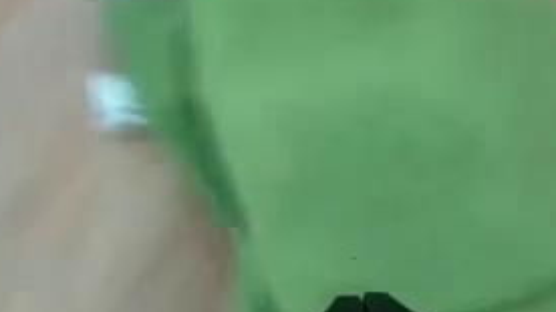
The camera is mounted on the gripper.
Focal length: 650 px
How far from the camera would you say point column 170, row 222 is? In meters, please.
Its depth is about 0.202 meters.
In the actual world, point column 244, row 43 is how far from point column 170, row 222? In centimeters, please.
It's about 6.2 centimeters.
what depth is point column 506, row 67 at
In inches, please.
8.5 inches from the camera.
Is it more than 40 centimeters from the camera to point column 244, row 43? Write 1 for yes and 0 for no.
0
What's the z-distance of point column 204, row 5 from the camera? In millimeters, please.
Depth: 220 millimeters.
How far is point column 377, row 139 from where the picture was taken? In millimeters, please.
Somewhere near 198 millimeters.
